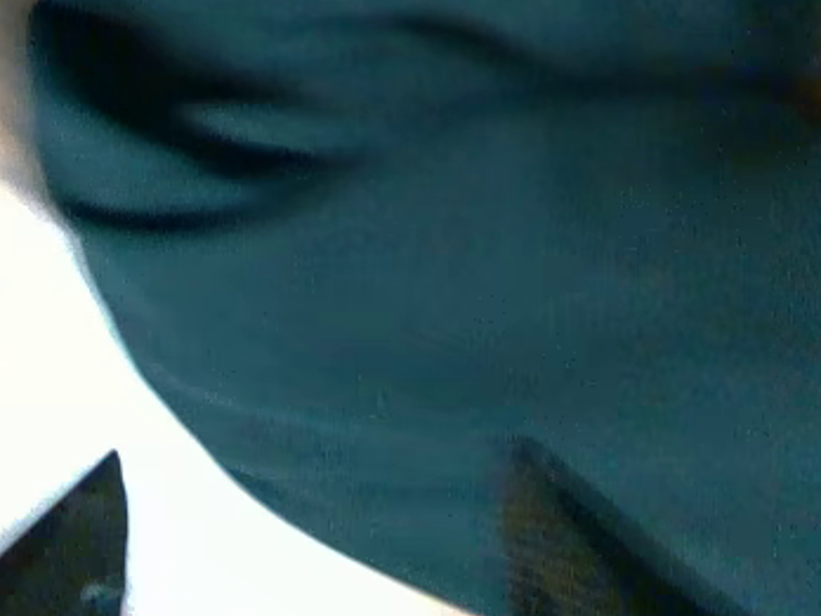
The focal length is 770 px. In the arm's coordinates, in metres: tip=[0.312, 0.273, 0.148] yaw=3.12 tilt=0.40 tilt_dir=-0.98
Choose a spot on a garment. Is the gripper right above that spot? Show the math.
Garment: pixel (465, 211)
Where the gripper would land: (427, 283)
Offset right in the picture ≈ 0.012 m
Offset up in the picture ≈ 0.024 m
Picture right, in the arm's axes = (cos(yaw), sin(yaw)) = (cos(3.12), sin(3.12)) = (-1.000, 0.022)
Picture up, in the arm's axes = (-sin(yaw), cos(yaw)) = (-0.022, -1.000)
Move = offset right * picture right + offset up * picture up = 0.012 * (-1.000, 0.022) + 0.024 * (-0.022, -1.000) = (-0.013, -0.024) m
Target = tip + move = (0.312, 0.273) + (-0.013, -0.024) = (0.299, 0.249) m
Distance to move = sqrt((-0.013)^2 + (-0.024)^2) = 0.027 m
Lined up (within 0.02 m)? 0.027 >= 0.02, so no
